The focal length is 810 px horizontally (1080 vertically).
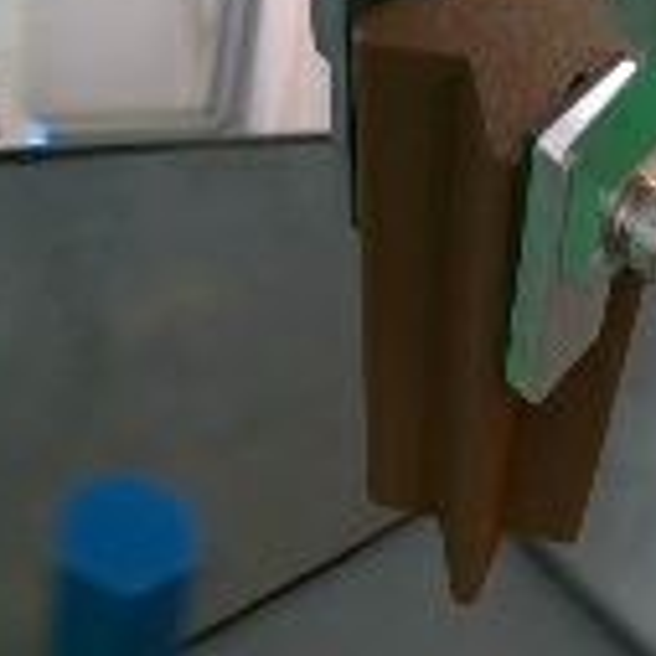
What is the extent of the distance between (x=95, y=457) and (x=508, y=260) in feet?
1.149

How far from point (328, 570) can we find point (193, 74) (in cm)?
73.7

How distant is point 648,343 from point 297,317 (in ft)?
0.934

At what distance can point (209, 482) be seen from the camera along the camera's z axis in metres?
0.475

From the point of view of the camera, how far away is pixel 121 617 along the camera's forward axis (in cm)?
27.1

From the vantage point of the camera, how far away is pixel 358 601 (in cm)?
51.6

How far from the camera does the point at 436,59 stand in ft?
0.407

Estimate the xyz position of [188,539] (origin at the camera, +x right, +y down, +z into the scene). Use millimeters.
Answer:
(-49, 57, 291)

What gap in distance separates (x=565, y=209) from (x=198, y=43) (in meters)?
1.075

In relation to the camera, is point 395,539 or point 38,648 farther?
point 395,539

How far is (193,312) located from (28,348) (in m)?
0.098

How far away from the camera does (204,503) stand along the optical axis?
47.1 cm

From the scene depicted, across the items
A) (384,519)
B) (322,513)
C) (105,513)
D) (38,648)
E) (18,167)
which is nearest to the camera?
(105,513)

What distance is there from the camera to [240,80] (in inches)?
42.62

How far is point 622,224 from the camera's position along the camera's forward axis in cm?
10.3

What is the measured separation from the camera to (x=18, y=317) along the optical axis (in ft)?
1.380

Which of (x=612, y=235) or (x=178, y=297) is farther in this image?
(x=178, y=297)

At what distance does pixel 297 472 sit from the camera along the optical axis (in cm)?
51.8

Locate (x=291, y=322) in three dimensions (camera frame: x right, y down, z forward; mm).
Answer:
(-22, -2, 533)

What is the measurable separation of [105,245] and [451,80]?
0.362 metres

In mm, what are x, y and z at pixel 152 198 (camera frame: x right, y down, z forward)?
(-99, -54, 482)

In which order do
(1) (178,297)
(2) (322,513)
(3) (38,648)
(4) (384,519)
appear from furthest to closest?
(4) (384,519)
(2) (322,513)
(1) (178,297)
(3) (38,648)

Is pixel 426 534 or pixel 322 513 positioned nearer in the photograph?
pixel 322 513
